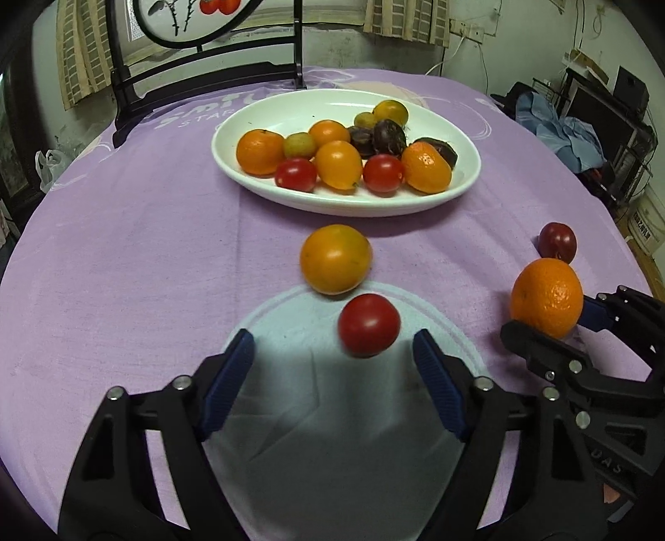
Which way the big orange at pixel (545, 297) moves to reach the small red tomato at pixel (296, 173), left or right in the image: left.
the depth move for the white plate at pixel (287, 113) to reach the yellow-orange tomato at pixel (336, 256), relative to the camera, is closer
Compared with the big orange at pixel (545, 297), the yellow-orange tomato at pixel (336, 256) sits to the left in the photo.
